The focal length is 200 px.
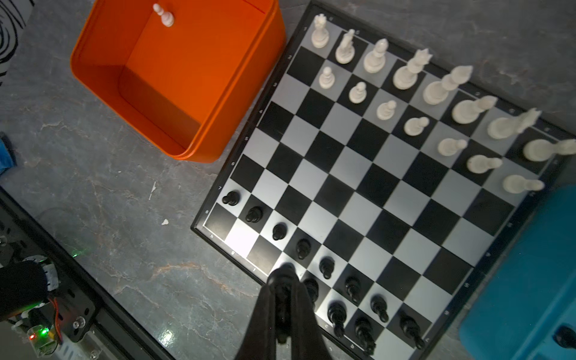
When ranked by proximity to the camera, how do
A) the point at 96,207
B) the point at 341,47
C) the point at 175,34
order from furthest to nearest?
the point at 96,207 > the point at 175,34 > the point at 341,47

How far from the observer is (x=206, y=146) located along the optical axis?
0.708 ft

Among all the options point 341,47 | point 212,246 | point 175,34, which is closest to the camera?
point 341,47

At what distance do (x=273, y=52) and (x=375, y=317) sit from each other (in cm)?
28.5

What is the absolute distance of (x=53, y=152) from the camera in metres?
0.31

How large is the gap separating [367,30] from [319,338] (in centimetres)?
25.0

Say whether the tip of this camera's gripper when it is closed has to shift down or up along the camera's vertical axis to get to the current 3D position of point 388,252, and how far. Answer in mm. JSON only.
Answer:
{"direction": "down", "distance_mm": 20}

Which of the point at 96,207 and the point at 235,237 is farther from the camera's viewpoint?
the point at 96,207

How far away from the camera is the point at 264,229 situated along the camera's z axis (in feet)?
0.75

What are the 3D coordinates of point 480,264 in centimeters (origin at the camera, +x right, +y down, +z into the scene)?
(18.7, 7.6, 18.9)

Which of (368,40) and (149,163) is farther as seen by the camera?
(149,163)

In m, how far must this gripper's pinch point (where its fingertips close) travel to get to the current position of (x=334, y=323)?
0.14

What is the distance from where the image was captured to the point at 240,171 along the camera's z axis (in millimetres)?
234

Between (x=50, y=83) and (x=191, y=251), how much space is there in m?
0.33

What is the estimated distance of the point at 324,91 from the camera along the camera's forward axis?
0.706 ft

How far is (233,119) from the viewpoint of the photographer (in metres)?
0.23

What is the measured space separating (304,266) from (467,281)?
6.10 inches

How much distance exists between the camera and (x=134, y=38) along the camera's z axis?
270 millimetres

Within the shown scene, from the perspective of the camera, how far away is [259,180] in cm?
23.0

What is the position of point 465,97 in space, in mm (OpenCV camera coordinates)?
(174, -72, 190)

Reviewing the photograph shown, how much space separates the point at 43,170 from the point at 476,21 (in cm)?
59.3

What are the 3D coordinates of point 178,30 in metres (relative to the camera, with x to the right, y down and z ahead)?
(-0.135, -0.181, 0.263)

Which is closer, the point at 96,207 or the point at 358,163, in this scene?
the point at 358,163

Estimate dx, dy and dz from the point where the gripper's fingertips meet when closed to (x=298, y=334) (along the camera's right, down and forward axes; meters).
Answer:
(0.006, -0.004, -0.030)

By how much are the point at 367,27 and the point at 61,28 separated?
43.8 centimetres

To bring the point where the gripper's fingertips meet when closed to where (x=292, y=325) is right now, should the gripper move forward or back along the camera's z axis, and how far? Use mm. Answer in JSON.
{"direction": "back", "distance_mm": 22}

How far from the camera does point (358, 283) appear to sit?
8.16 inches
